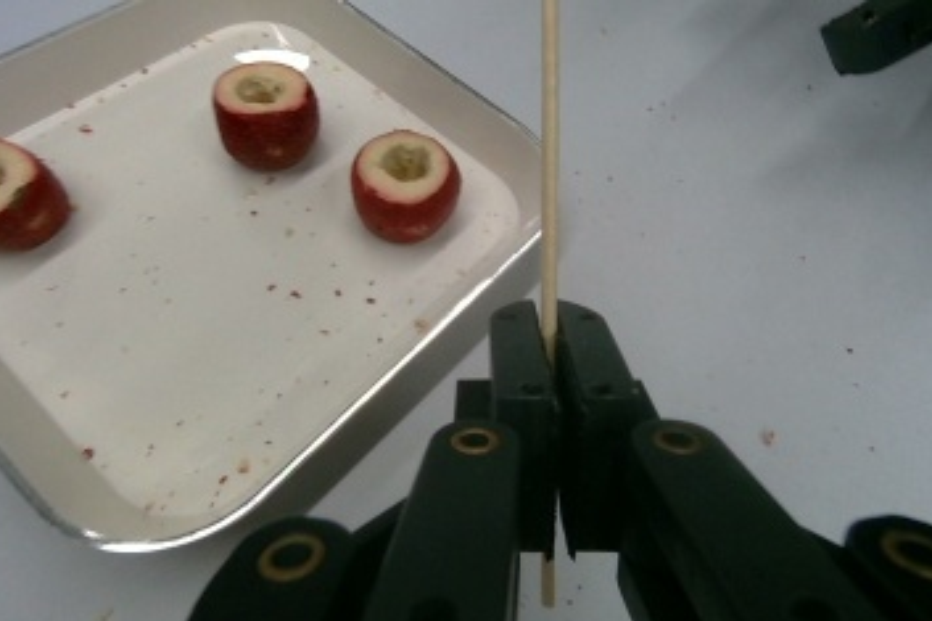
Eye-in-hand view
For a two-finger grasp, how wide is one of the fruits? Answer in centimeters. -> 2.8
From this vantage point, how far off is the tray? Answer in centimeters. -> 14.5
